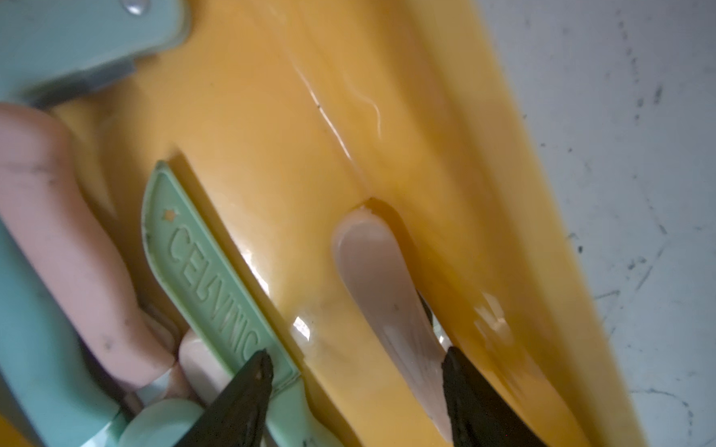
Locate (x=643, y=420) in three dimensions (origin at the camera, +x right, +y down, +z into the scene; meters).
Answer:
(0.134, 0.086, 0.133)

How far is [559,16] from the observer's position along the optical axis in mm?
81

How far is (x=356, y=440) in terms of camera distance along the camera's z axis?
4.92 inches

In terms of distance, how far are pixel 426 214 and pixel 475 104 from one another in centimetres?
3.7

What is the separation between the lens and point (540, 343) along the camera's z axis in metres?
0.116

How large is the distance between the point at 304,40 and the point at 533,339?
0.441ft

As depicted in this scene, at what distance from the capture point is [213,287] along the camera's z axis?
0.090 meters

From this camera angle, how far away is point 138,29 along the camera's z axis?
2.68 inches

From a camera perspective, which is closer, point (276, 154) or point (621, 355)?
point (276, 154)

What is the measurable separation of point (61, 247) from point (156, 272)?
24 millimetres

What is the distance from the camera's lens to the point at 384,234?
83 mm

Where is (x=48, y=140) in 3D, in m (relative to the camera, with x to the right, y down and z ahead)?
(-0.079, -0.020, 0.067)

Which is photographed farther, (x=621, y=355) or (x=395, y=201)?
(x=621, y=355)

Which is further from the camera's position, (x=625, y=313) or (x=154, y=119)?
(x=625, y=313)

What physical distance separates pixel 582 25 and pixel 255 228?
120mm

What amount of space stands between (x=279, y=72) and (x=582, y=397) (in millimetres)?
176

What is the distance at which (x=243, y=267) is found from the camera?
0.319 ft

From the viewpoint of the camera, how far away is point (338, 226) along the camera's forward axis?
9.5cm

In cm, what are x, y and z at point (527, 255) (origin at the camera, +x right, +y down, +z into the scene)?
(6.4, 1.1, 10.5)

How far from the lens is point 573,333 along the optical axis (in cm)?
11.7

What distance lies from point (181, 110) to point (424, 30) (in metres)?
0.078
